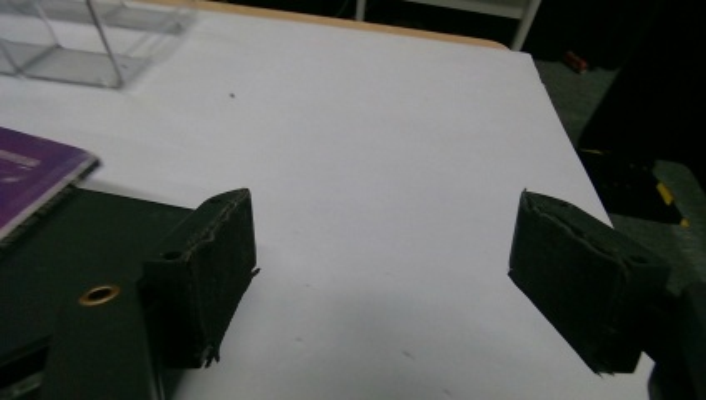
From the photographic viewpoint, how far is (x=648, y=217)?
1.065m

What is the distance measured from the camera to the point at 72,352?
1.89 inches

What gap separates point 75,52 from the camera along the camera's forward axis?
30.6cm

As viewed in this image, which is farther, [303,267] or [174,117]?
[174,117]

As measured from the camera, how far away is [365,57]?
13.11 inches

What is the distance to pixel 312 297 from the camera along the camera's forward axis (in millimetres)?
168

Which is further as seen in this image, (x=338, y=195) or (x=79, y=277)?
(x=338, y=195)

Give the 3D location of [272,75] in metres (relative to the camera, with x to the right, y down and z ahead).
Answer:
(-0.067, -0.103, 0.301)

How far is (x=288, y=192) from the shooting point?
0.696 ft

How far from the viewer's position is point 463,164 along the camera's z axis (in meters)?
0.238

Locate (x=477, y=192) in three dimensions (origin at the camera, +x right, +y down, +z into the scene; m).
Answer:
(0.076, -0.004, 0.221)

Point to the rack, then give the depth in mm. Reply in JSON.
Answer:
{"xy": [75, 50], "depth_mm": 308}

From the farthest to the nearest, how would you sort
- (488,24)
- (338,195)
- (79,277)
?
(488,24) > (338,195) > (79,277)

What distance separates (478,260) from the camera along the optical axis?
18.7cm

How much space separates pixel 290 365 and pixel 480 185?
0.151m

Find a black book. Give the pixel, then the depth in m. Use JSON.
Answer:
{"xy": [75, 242], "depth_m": 0.136}

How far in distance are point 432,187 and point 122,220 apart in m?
0.162

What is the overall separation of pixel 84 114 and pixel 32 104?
1.62 inches
